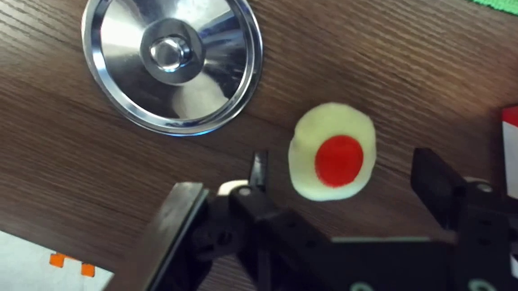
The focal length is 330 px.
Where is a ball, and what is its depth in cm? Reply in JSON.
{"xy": [331, 151], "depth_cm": 17.7}
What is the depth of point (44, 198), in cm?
22.4
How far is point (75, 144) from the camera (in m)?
0.209
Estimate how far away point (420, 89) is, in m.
0.188
